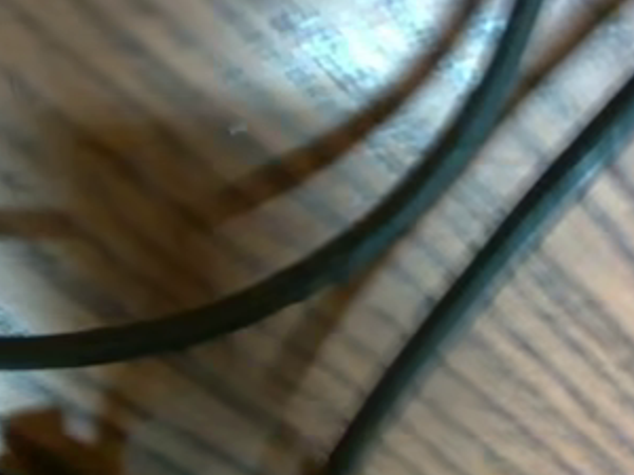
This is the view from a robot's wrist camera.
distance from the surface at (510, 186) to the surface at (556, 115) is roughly 0.9 cm
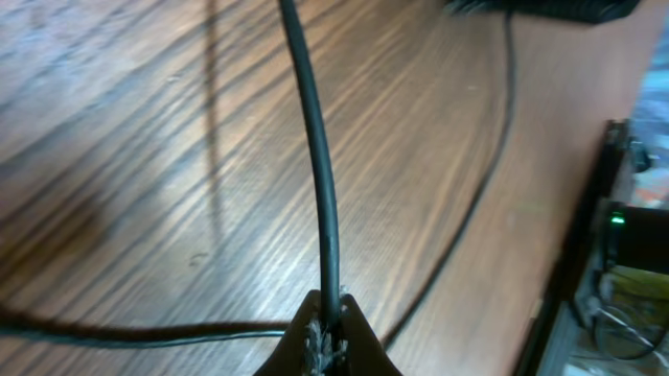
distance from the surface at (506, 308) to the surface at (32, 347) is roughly 30.4 cm
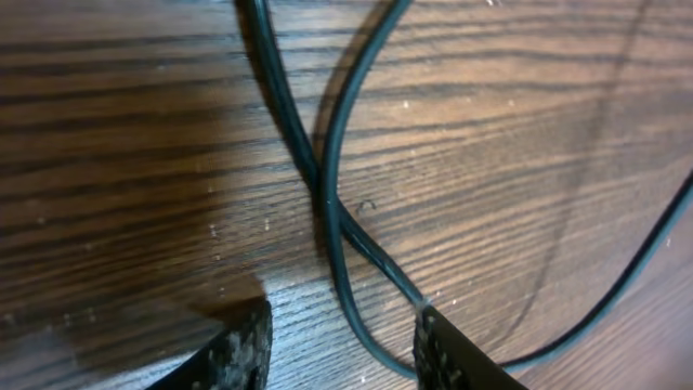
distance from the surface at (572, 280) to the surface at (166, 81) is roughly 17.9 cm
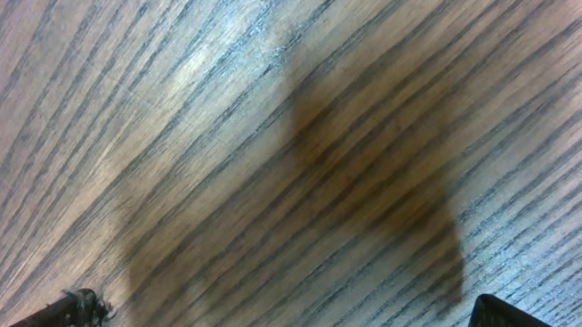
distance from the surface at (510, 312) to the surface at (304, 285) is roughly 5.2 cm
